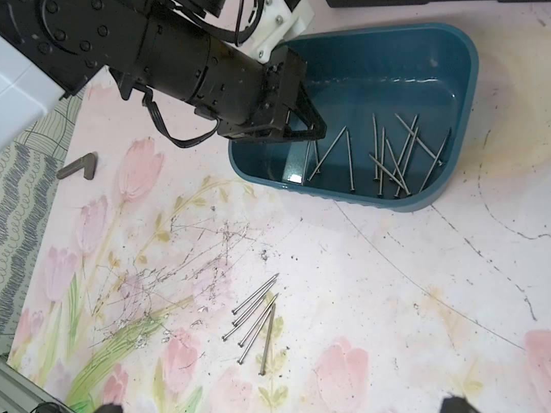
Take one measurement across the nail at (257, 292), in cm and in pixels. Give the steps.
Actual span ~ 7.3 cm
Edge pixels: (232, 314), (277, 277)
Span in pixels = sqrt((277 - 232)**2 + (314 - 277)**2) = 58 px
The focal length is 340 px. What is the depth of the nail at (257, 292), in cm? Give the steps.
Distance from the camera = focal length * actual span / span in pixels = 340 * 7.3 / 58 = 42.8 cm
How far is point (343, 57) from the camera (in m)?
0.385
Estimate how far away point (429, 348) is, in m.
0.312
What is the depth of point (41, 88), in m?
0.209
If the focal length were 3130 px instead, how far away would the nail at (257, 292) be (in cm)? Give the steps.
Distance from the camera = focal length * actual span / span in pixels = 3130 * 7.3 / 58 = 393.9 cm
